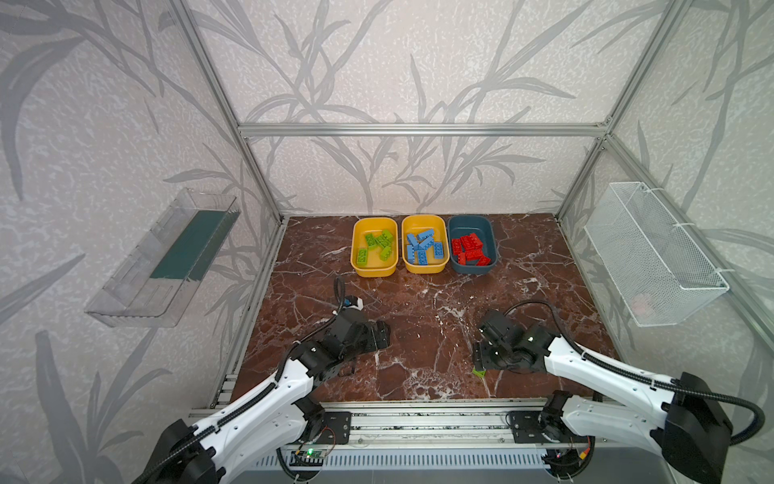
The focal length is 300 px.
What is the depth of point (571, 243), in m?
1.201
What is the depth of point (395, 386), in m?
0.820
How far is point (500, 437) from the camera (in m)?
0.738
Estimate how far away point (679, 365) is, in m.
0.746
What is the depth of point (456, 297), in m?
0.996
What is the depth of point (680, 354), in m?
0.741
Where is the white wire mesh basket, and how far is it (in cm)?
(654, 269), 65.8 cm
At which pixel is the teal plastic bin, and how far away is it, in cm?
(486, 234), 113.7 cm
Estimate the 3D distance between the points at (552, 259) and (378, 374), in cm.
73.8
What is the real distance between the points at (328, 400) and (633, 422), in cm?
67.5
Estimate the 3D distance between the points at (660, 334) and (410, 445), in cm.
72.0
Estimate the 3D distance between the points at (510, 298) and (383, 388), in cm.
49.9
